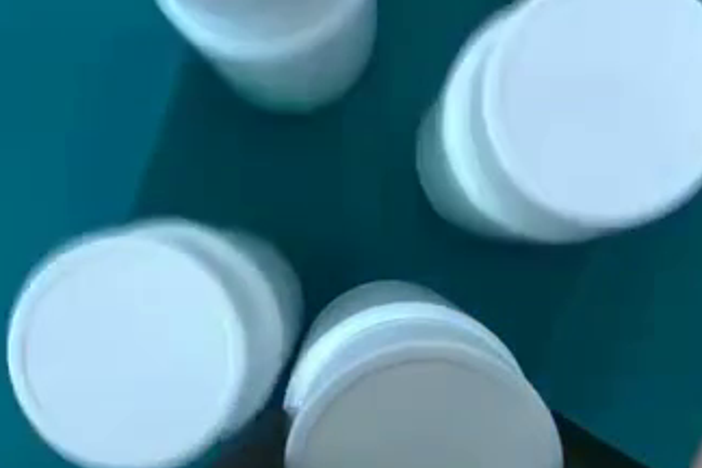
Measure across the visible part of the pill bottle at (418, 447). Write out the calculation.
Actual span ≈ 3.4 cm
Endpoints: (287, 447), (560, 447)
Span in pixels = 560 − 287 = 273 px
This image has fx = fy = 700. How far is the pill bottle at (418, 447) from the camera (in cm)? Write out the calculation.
Depth = focal length × actual span ÷ span in pixels = 700 × 3.4 ÷ 273 = 8.7 cm
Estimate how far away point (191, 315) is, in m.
0.101
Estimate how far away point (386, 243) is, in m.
0.181
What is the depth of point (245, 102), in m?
0.175
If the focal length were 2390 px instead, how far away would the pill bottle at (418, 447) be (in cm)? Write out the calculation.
Depth = focal length × actual span ÷ span in pixels = 2390 × 3.4 ÷ 273 = 29.8 cm
